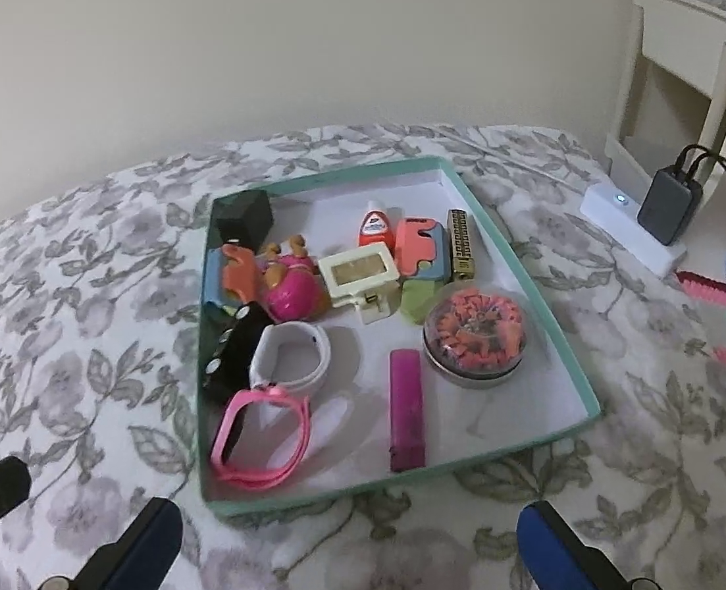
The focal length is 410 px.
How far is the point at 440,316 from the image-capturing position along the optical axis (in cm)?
25.9

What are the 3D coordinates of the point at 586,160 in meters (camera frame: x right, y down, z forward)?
(0.290, -0.193, 0.460)

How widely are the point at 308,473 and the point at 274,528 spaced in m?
0.04

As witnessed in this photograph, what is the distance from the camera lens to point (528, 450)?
0.706ft

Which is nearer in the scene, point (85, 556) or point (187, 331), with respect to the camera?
point (85, 556)

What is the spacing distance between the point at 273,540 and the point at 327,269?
0.18 metres

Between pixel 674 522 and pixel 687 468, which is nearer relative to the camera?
pixel 674 522

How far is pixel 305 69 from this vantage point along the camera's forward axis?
0.49 meters

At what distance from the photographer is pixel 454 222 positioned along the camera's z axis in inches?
12.85

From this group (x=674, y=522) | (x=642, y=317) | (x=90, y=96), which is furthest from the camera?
(x=90, y=96)

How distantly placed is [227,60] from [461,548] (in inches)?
23.31

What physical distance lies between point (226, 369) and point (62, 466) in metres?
0.16

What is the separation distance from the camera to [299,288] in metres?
0.26

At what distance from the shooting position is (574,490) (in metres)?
0.19

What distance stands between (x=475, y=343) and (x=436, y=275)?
65 mm

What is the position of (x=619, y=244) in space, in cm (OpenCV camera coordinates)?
(25.0, -6.3, 34.3)

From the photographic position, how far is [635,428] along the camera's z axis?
0.710 ft

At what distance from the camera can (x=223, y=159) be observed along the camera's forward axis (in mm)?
494

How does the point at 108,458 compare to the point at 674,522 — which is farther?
the point at 108,458

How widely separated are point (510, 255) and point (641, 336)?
0.414 feet

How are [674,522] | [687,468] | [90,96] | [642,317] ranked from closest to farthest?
[674,522], [687,468], [642,317], [90,96]

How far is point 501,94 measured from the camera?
0.50 meters

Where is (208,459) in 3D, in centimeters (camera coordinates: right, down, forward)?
(-8.6, 8.9, 20.0)
